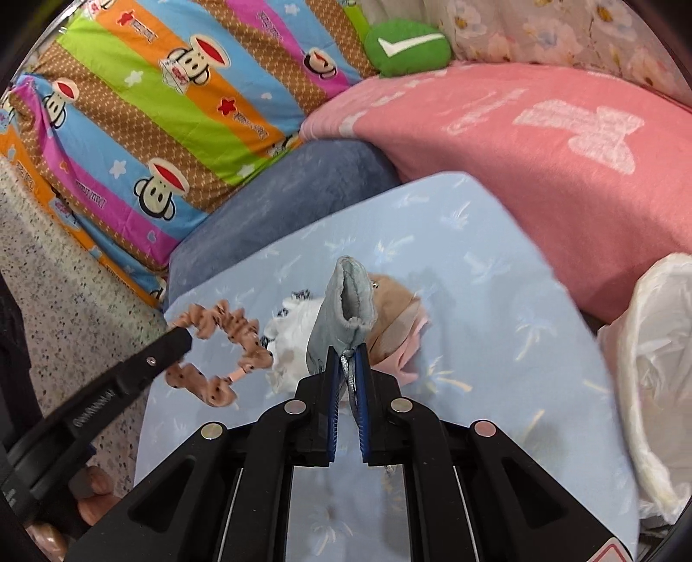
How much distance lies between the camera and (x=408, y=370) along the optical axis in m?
0.22

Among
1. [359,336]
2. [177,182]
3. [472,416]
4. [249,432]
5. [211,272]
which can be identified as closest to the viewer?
[249,432]

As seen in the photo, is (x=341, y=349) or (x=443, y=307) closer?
(x=341, y=349)

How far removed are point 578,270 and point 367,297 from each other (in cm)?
35.2

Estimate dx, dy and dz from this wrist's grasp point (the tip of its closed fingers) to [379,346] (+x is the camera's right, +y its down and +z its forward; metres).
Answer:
(0.025, 0.010, 0.089)

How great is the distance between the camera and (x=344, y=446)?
0.662 ft

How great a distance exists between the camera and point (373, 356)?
0.22 metres

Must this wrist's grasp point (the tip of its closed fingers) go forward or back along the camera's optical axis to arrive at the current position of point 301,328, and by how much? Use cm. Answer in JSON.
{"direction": "forward", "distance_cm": 10.0}

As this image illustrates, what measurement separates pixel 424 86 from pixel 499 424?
81.3cm

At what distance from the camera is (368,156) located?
2.099 feet

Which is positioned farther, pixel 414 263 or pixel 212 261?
pixel 212 261

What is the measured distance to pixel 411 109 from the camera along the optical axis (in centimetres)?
49.1

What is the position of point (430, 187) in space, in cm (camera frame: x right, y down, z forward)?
(12.3, -15.4, 36.7)

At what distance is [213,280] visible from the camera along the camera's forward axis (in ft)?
1.70

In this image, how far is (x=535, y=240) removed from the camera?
0.34m

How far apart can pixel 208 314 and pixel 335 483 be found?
6.67 inches

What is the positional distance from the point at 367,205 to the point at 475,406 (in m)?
0.33

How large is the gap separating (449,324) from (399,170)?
21.40 inches

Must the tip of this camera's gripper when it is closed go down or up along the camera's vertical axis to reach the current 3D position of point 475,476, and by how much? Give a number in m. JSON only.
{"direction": "down", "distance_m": 0.017}

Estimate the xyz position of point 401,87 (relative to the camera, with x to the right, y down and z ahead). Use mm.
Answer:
(168, -642, 656)

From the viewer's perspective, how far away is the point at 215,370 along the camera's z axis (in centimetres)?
33.8

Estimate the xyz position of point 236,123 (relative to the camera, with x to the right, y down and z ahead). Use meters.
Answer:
(-0.375, -0.565, 0.720)

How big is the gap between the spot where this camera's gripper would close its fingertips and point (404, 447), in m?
0.06

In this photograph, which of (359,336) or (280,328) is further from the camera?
(280,328)

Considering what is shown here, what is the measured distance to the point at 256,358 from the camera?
0.16m

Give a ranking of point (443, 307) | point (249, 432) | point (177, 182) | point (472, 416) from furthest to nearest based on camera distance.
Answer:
point (177, 182), point (443, 307), point (472, 416), point (249, 432)

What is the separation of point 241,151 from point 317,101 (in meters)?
0.35
